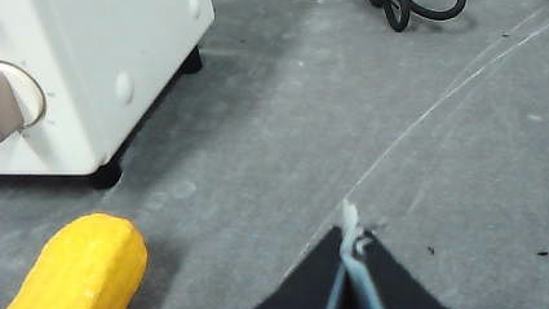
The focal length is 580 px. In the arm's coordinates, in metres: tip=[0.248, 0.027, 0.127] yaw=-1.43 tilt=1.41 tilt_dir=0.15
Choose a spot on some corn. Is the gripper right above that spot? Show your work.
Corn: at (70, 304)
Spot straight below the gripper: below the picture
Error right in the picture ≈ -0.113 m
Error up in the picture ≈ 0.062 m
Picture right, in the arm's axes = (cos(yaw), sin(yaw)) = (cos(-1.43), sin(-1.43)) = (0.140, -0.990)
Picture up, in the arm's axes = (-sin(yaw), cos(yaw)) = (0.990, 0.140)
Move = error right × picture right + error up × picture up = -0.113 × (0.140, -0.990) + 0.062 × (0.990, 0.140) = (0.046, 0.121) m
Target = tip + move = (0.248, 0.027) + (0.046, 0.121) = (0.294, 0.148) m
Length of the move = √(0.046² + 0.121²) = 0.129 m
Lined up (within 0.02 m)? 0.129 ≥ 0.02, so no
